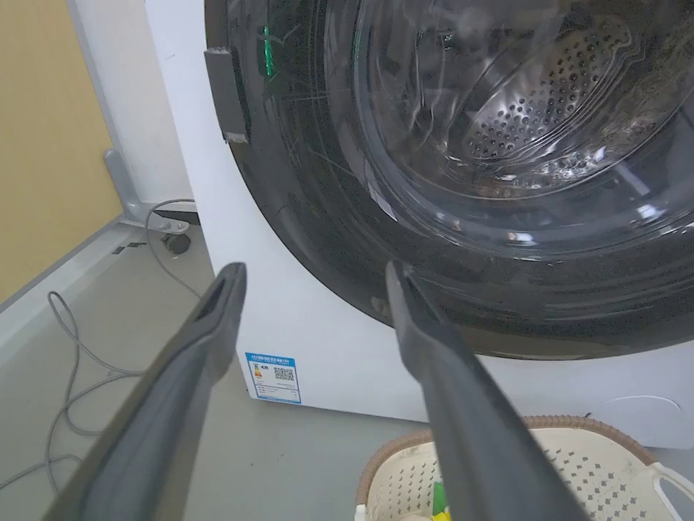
If I'm looking through this camera, how far away is the point at (689, 486)? 12.3 inches
Which is nearest the camera out of the point at (102, 363) and the point at (421, 233)? the point at (421, 233)
Let me know the depth of the point at (384, 147). 12.1 inches
Need depth of the point at (679, 350) from the camera. 14.5 inches
Along the viewing direction, how far away is the point at (344, 463)? 19.5 inches
From where this photo was taken, how far away is the point at (377, 299)? 13.4 inches
Tell me the distance between the point at (102, 363) and the point at (679, 350). 33.3 inches
